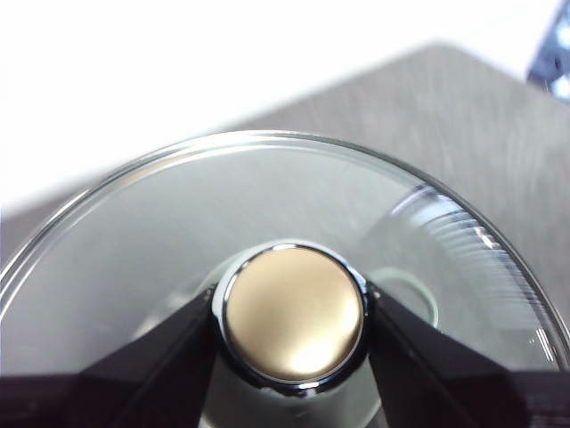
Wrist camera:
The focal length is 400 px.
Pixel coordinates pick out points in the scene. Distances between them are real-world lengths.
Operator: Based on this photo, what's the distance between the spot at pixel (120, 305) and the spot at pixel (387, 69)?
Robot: 80.3 cm.
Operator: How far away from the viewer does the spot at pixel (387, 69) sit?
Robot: 86.8 cm.
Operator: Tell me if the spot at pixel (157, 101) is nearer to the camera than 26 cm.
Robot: No.
